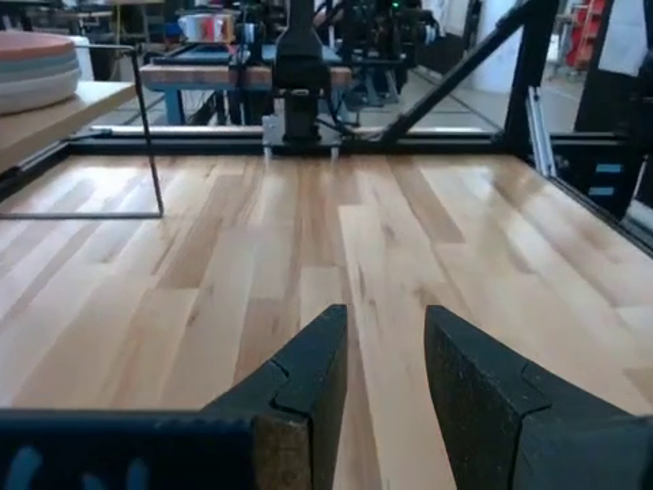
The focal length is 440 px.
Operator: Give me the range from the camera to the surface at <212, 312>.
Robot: 36.1cm.
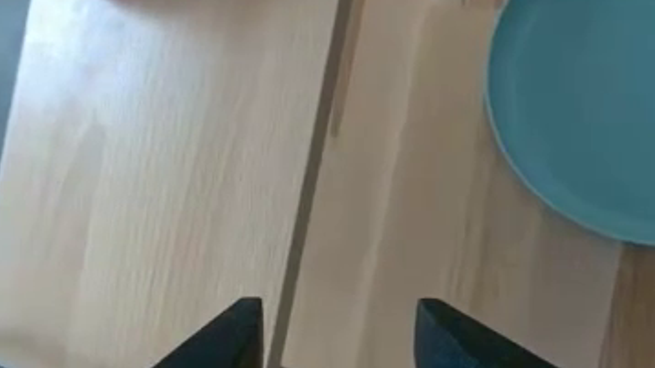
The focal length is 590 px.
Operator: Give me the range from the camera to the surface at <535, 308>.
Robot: 33.7cm.
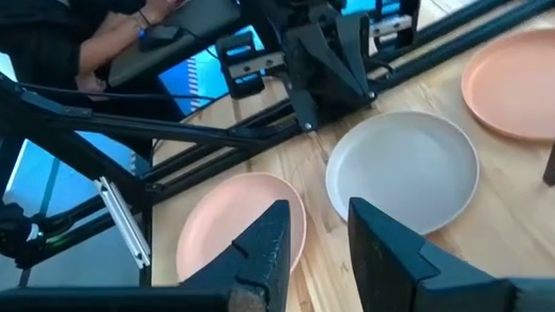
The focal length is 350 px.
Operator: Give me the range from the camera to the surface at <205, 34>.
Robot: 78.4cm.
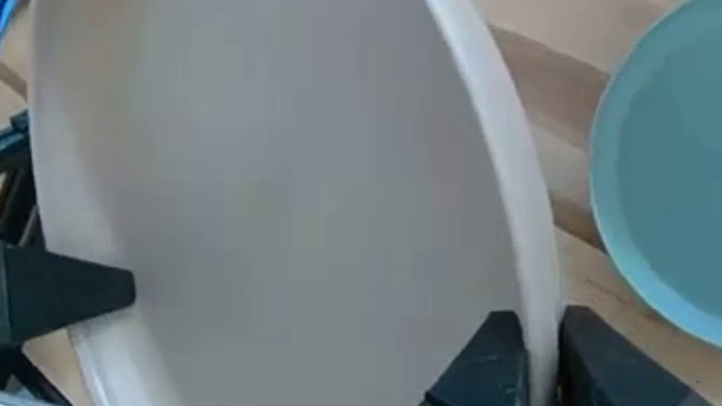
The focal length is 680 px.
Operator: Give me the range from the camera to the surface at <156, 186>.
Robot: 21.9cm.
